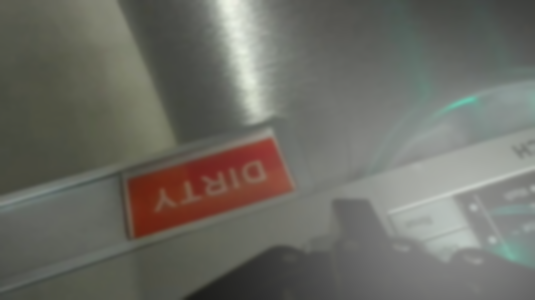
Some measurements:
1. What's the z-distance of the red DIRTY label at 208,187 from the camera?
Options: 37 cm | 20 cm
20 cm
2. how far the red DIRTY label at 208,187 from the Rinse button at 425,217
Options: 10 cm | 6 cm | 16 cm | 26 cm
10 cm
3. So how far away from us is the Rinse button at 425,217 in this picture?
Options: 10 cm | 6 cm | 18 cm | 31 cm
18 cm
